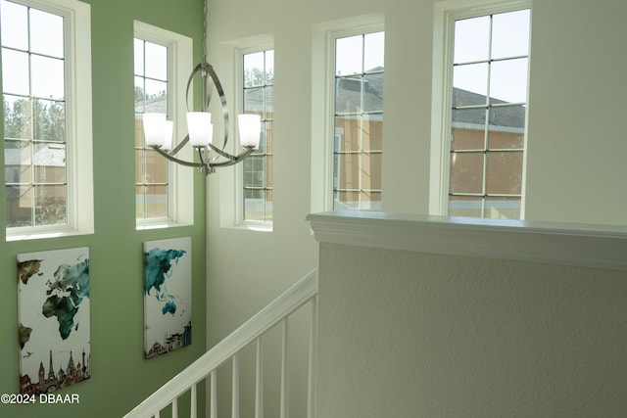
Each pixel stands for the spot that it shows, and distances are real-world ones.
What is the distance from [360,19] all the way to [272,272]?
6.92 feet

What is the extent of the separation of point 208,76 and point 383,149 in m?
1.44

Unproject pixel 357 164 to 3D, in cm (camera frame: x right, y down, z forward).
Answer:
(35, -35, 404)

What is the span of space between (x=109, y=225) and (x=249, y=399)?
6.31 ft

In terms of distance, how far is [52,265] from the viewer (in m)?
3.41

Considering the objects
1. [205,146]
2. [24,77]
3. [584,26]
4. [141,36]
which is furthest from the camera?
[141,36]

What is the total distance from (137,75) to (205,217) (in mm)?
1343

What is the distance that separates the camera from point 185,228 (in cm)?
446

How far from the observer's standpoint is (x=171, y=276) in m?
4.32

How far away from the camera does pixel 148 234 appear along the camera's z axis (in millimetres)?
4105

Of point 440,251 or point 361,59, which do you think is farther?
point 361,59

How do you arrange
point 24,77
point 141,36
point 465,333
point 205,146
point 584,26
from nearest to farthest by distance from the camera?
point 465,333 → point 205,146 → point 584,26 → point 24,77 → point 141,36

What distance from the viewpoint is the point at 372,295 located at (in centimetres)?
113

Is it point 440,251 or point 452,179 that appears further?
point 452,179

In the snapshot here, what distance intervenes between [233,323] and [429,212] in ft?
6.79

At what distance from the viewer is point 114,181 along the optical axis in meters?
3.81

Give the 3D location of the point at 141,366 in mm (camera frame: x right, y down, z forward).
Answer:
(-1387, 1272, 4109)

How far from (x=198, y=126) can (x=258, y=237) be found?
81.7 inches

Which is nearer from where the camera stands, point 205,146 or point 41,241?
point 205,146

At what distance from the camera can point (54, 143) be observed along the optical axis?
363 centimetres

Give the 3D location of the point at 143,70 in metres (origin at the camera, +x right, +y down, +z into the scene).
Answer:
(-1.40, -1.14, 4.19)

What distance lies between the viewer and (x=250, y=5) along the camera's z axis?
13.9 ft

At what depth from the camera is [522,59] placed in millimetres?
3277
